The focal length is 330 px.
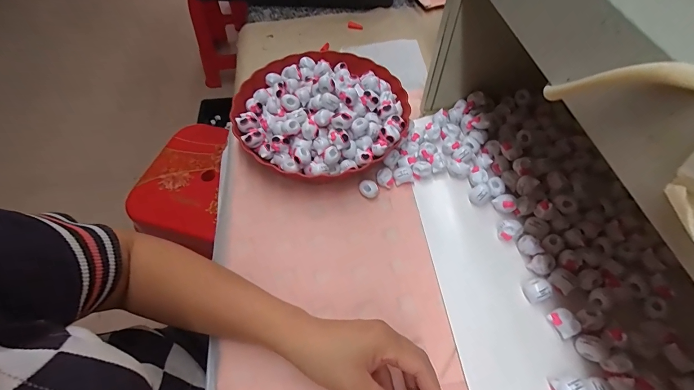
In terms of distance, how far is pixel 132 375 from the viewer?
0.225 m

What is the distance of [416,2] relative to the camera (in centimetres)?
70.2

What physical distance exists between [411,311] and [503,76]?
349 millimetres

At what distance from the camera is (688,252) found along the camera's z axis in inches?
6.00

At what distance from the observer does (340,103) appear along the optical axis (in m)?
0.459

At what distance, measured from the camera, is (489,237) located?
39.6 centimetres

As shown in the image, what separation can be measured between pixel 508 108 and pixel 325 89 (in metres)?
0.268

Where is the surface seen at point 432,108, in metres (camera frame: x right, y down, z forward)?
(0.132, -0.133, 0.508)

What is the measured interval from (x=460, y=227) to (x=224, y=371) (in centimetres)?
30.5

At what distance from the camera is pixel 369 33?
68.7cm

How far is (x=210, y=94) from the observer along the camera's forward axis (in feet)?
5.981

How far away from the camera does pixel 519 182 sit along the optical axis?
1.317ft

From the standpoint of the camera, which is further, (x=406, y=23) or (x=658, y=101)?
(x=406, y=23)

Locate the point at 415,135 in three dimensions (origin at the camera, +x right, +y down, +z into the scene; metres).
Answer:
(0.097, -0.084, 0.469)

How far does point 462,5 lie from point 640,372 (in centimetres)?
41.1

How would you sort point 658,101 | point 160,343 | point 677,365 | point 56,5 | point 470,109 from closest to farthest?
1. point 658,101
2. point 677,365
3. point 160,343
4. point 470,109
5. point 56,5

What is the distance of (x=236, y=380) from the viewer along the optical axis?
1.057 feet

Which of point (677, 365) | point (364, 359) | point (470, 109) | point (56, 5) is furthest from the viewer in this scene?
point (56, 5)

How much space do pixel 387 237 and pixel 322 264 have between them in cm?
8.4

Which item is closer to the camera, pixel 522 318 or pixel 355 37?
pixel 522 318

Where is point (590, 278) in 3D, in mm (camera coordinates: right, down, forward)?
(259, 89, 351)

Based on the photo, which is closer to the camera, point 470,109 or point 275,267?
point 275,267

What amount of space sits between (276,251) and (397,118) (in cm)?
23.4
